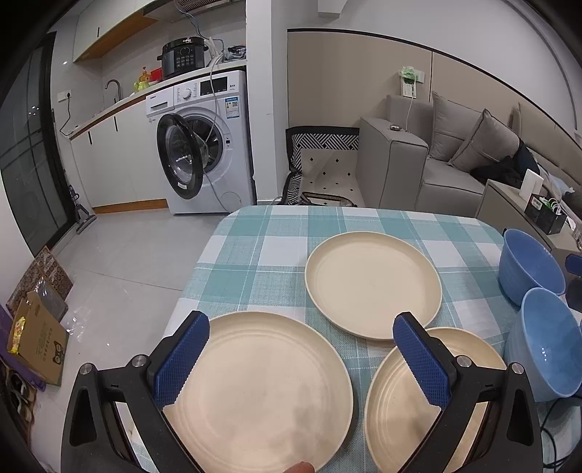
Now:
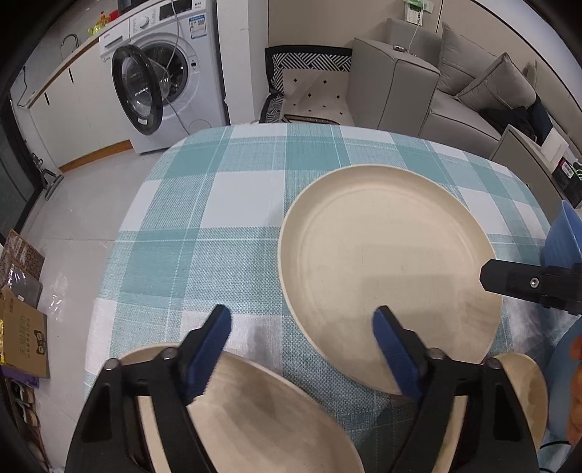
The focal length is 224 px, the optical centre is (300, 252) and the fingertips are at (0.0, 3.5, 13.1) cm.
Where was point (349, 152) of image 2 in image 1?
[346, 224]
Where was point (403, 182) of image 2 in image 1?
[378, 240]
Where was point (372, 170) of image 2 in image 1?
[360, 234]
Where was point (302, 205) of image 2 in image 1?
[317, 254]
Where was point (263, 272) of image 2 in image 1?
[296, 288]
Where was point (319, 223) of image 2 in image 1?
[326, 263]
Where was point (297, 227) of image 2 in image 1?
[314, 264]
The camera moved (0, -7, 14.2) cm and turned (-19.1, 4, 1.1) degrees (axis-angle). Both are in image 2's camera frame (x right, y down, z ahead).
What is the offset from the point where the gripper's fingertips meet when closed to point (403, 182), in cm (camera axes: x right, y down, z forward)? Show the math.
In image 1: (378, 240)
Lens distortion: too large to triangulate
Depth by eye ≈ 20.9 cm
Right of the camera ≈ 10.7 cm
Down from the camera ≈ -7.3 cm
From the fingertips = (right, down, depth) - fingertips = (10.7, -7.3, 20.9) - (0.0, 3.5, 13.1) = (10.7, -10.8, 7.8) cm
Would the fingertips close on that exact spot? no
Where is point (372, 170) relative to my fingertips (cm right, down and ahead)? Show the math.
In image 1: (360, 234)
Lens distortion: too large to triangulate
Depth by eye ≈ 20.2 cm
Right of the camera ≈ 7.1 cm
Down from the camera ≈ -8.0 cm
From the fingertips = (right, down, depth) - fingertips = (7.1, -8.0, 20.2) - (0.0, 3.5, 13.1) = (7.1, -11.5, 7.1) cm
Would the fingertips close on that exact spot? no
